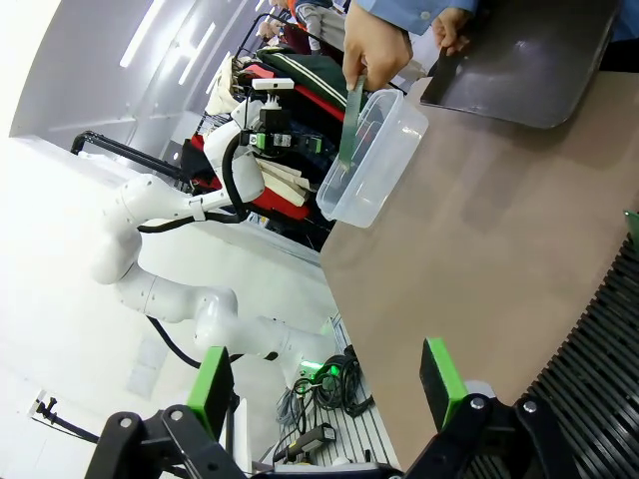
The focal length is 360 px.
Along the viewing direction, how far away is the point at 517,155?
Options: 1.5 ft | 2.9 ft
1.5 ft
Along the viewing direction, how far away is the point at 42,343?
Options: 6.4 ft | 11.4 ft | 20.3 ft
6.4 ft
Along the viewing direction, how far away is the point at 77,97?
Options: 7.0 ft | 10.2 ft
7.0 ft
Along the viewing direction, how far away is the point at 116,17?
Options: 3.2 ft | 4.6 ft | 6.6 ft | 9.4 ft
6.6 ft
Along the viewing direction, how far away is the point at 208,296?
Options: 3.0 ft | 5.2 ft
3.0 ft
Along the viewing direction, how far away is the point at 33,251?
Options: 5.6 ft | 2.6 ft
5.6 ft
